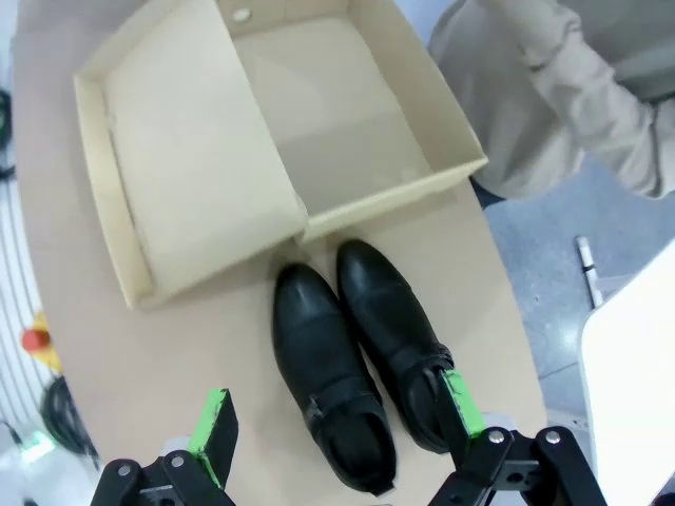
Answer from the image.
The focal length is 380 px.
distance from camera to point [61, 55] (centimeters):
42
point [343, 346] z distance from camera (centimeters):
39
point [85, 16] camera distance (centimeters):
44
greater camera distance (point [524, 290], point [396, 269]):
point [524, 290]
